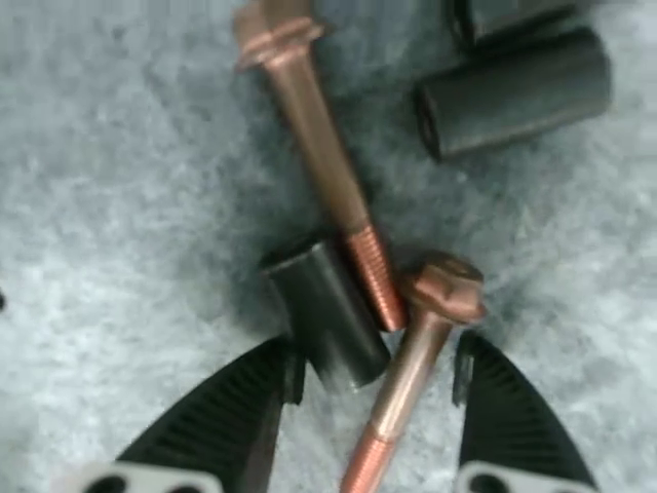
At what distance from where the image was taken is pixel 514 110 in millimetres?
96

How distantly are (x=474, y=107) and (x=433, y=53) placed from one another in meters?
0.019

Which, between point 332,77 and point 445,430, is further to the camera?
point 445,430

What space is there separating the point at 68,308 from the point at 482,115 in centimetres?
11.4

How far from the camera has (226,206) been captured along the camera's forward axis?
0.116 metres

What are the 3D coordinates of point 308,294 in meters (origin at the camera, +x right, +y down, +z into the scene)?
(-0.008, 0.011, 0.108)

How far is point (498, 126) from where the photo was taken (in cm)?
9.7

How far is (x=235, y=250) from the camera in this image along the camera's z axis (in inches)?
4.68

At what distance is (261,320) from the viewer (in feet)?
0.410

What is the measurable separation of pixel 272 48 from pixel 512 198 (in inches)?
2.62

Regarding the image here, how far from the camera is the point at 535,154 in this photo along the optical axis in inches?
4.41

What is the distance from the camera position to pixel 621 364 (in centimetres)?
12.8

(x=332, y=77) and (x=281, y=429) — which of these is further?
(x=281, y=429)

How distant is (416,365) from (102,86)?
0.101 meters

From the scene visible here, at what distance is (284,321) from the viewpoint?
0.125 m

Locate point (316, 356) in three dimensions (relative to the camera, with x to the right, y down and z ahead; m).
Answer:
(-0.006, 0.027, 0.115)

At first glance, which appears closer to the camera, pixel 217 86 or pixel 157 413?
pixel 217 86

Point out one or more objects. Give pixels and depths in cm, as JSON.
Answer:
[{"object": "spare sleeve", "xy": [513, 92], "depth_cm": 9.5}]
